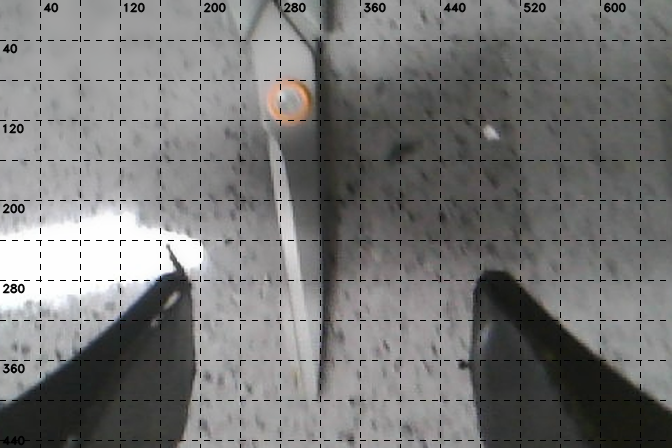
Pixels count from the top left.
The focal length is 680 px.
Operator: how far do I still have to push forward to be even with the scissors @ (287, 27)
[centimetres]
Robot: 6.7
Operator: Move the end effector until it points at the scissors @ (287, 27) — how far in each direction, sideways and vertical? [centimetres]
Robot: 1.3 left and 3.8 up
